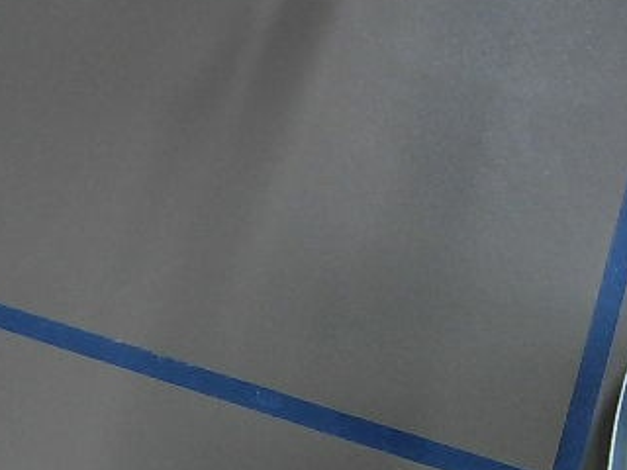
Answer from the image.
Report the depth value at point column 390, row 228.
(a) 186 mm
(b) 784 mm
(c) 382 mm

(c)

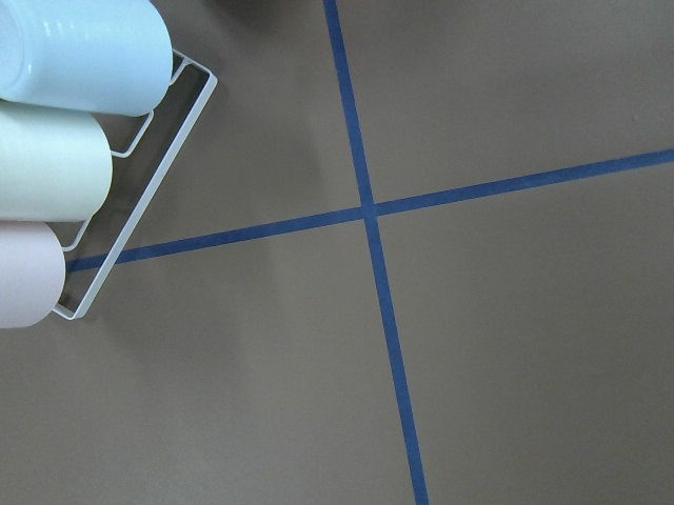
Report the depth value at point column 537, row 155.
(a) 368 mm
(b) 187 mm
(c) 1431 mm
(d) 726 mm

(a)

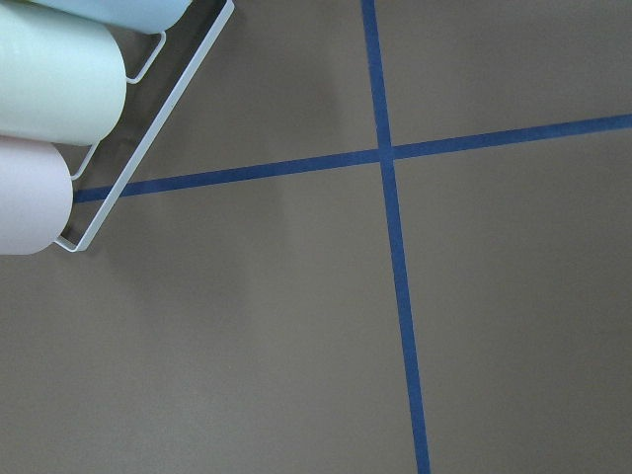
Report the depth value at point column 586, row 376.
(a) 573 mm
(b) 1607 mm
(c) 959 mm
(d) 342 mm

(d)

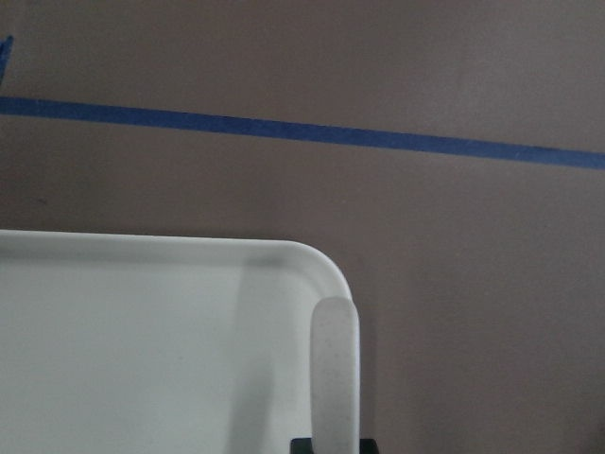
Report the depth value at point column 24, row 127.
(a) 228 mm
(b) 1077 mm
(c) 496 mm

(a)

